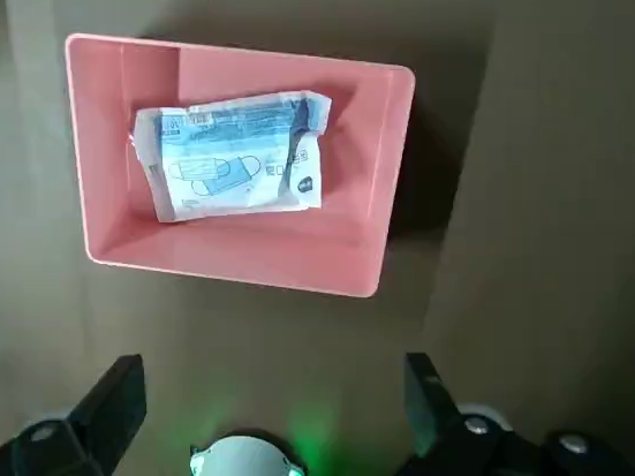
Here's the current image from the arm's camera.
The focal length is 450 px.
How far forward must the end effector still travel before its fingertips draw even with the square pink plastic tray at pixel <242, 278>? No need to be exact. Approx. 0.32 m.
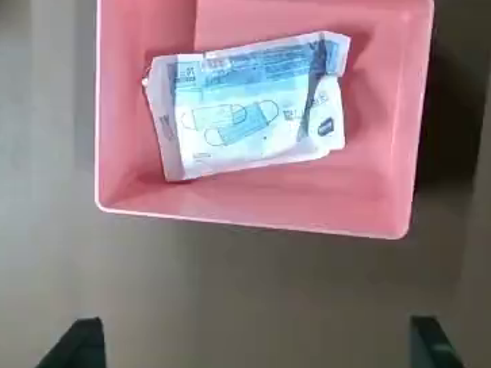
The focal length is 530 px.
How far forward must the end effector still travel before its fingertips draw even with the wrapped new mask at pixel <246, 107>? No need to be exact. Approx. 0.44 m.
